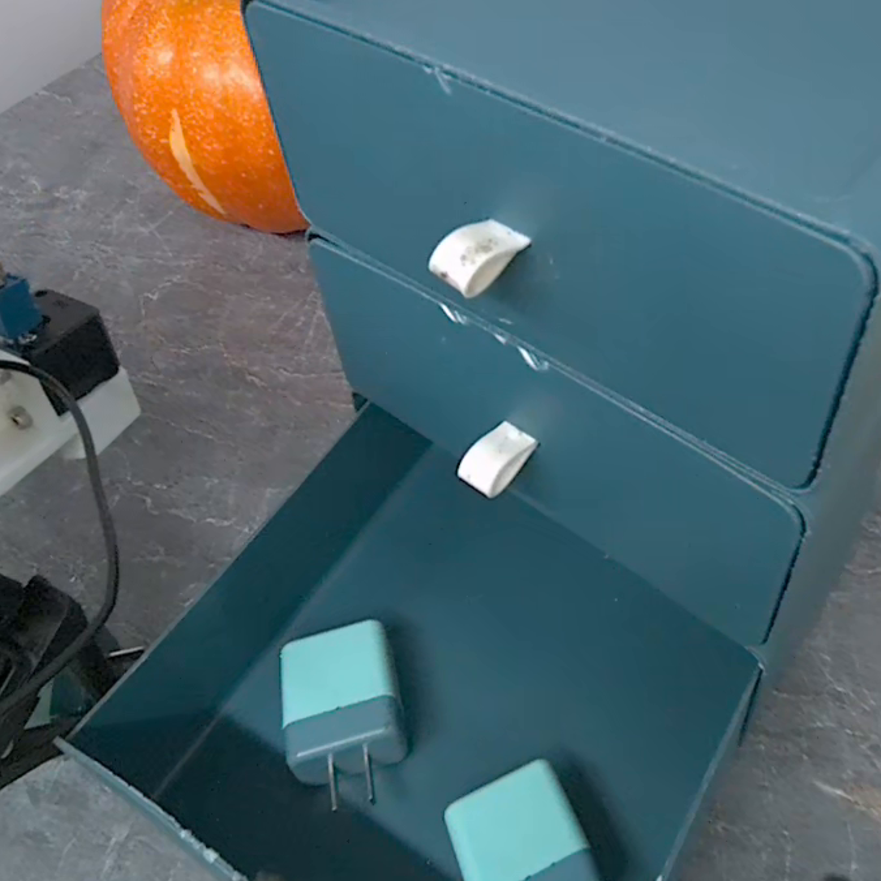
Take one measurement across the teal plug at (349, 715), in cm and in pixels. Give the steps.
True size ≈ 4.2 cm
Edge pixels: (282, 728), (399, 707)
Apparent size = √((399 − 282)² + (728 − 707)²) = 119 px
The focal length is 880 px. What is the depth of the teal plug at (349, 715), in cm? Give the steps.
Depth = focal length × true size ÷ apparent size = 880 × 4.2 ÷ 119 = 31.1 cm
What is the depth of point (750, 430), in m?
0.215
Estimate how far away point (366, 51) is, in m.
0.223
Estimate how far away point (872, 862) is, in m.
0.307
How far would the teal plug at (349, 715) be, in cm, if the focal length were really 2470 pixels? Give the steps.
Depth = focal length × true size ÷ apparent size = 2470 × 4.2 ÷ 119 = 87.2 cm
